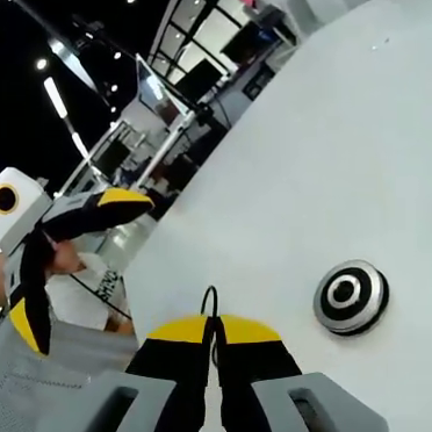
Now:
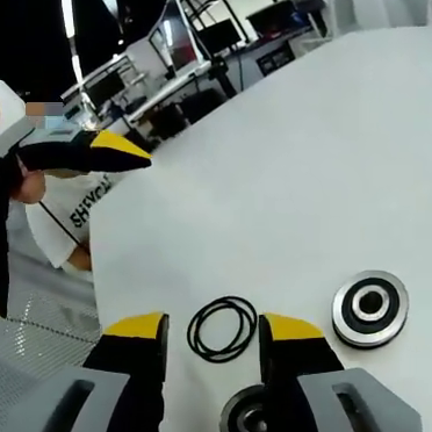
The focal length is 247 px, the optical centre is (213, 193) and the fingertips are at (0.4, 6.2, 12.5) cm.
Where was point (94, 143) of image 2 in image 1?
[101, 201]
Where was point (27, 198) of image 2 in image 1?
[60, 269]
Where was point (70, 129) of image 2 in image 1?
[83, 196]
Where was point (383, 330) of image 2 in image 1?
[359, 314]
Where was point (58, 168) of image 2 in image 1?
[82, 235]
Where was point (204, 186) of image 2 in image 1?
[216, 222]
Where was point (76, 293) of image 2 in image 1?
[120, 345]
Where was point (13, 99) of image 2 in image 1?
[27, 181]
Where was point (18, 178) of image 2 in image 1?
[49, 252]
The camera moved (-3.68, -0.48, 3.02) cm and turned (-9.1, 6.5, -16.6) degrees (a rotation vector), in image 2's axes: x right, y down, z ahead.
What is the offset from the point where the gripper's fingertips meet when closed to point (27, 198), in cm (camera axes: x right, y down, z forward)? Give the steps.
In image 1: (60, 269)
Lens distortion: too large to triangulate
Depth by eye ≈ 19.7 cm
Right of the camera ≈ -18.8 cm
Down from the camera ≈ 0.5 cm
From the fingertips = (right, down, depth) − fingertips = (-18.8, 0.5, 19.7) − (0.4, 6.2, 12.5) = (-19.2, -5.7, 7.2) cm
Would the fingertips close on that exact spot? no
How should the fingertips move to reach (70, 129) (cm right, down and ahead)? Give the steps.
In image 1: (83, 196)
Lens distortion: too large to triangulate
Depth by eye ≈ 17.4 cm
Right of the camera ≈ -11.8 cm
Down from the camera ≈ -5.3 cm
From the fingertips = (right, down, depth) − fingertips = (-11.8, -5.3, 17.4) − (0.4, 6.2, 12.5) = (-12.2, -11.5, 4.9) cm
Would the fingertips close on that exact spot? no
